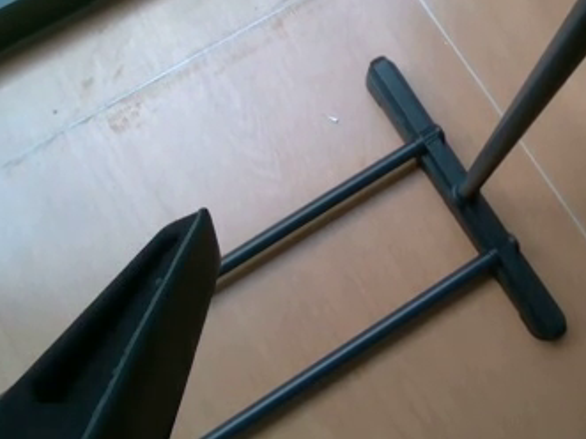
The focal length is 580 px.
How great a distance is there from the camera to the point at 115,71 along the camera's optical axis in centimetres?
81.8

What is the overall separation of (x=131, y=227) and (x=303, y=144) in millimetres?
242

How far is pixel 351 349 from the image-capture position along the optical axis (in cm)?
69.2

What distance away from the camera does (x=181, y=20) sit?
823 mm

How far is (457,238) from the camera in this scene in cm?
71.2

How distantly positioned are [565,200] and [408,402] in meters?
0.330

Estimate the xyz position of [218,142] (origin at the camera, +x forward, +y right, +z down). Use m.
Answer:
(0.779, -0.093, -0.098)

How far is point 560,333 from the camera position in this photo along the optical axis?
65.1cm

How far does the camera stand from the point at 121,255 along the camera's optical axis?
76.0 cm

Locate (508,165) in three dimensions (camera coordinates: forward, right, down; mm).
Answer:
(719, 280, -71)

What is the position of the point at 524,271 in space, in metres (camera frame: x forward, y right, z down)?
(0.668, 0.283, 0.064)

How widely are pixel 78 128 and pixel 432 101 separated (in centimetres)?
46.3

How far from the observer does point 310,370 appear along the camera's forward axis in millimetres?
695

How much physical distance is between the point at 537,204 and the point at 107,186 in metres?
0.554

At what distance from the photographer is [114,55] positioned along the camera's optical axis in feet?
2.700

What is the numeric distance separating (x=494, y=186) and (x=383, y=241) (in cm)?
16.3

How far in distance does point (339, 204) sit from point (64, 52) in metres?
0.421

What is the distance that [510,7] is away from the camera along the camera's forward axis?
30.40 inches
